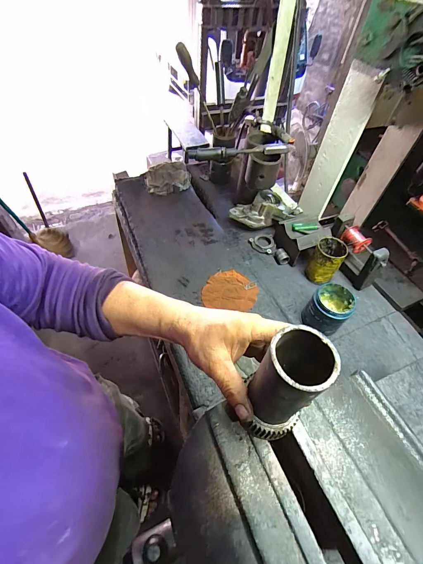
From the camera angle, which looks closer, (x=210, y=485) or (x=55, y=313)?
(x=210, y=485)

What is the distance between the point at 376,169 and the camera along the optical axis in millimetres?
1077

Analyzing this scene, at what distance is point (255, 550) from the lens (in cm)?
23.6

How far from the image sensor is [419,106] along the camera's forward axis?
2.954ft

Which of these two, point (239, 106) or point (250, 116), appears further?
point (250, 116)

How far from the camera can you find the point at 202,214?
924 millimetres

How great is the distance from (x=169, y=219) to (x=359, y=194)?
83.1 cm

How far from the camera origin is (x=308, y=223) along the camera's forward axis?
0.779 m

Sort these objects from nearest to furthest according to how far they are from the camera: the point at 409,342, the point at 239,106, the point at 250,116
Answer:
the point at 409,342
the point at 239,106
the point at 250,116

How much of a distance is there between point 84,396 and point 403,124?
1.250 m

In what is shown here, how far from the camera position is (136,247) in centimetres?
84.8

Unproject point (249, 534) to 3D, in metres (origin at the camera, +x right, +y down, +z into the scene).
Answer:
(0.034, 0.226, 0.241)

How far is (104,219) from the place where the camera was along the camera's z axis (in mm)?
2149

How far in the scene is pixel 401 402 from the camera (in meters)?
0.431

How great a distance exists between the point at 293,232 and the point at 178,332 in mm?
570

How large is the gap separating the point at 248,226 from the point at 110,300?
2.004 ft

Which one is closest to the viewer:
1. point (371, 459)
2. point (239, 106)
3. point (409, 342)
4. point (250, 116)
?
point (371, 459)

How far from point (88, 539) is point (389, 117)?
1.332 meters

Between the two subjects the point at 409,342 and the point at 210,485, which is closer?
the point at 210,485

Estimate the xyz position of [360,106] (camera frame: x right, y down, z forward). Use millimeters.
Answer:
(427, -504, 774)

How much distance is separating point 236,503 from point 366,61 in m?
0.990

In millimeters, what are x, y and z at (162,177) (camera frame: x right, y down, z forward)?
(-184, -394, 1015)

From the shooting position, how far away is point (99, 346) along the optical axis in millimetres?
1394
